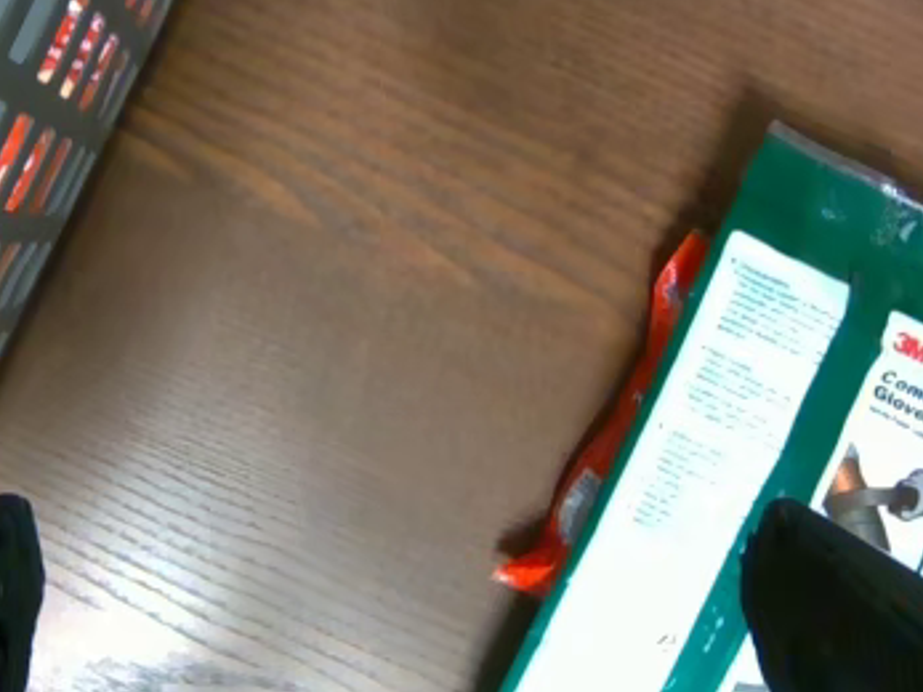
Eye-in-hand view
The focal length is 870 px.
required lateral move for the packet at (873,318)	right
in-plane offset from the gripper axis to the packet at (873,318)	right by 0.187 m, then down by 0.100 m
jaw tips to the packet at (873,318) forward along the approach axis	0.213 m
